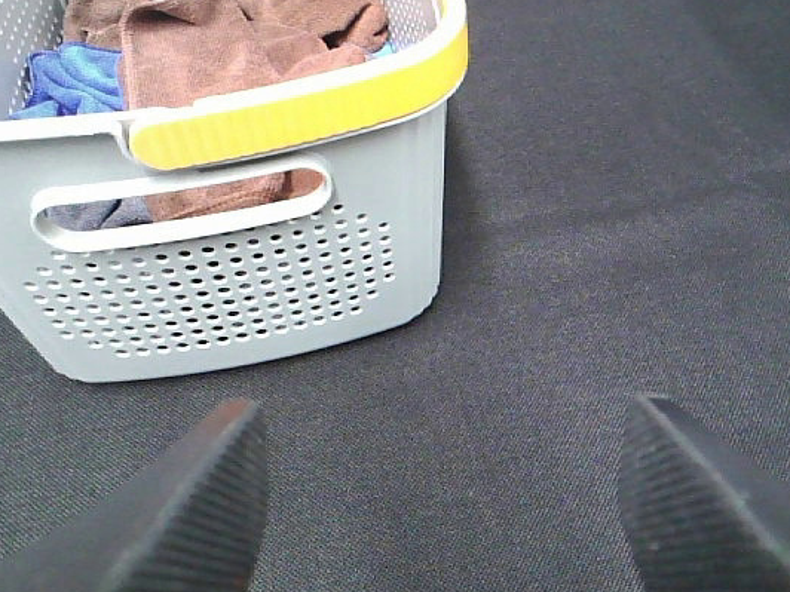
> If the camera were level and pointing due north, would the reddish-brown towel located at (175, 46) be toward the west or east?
west
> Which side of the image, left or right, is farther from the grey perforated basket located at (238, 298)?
right
